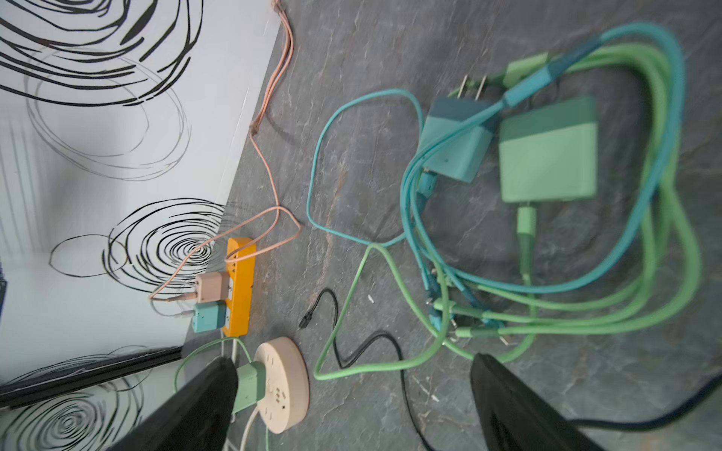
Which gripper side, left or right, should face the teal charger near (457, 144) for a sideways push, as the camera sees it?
right
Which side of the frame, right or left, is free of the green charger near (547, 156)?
left
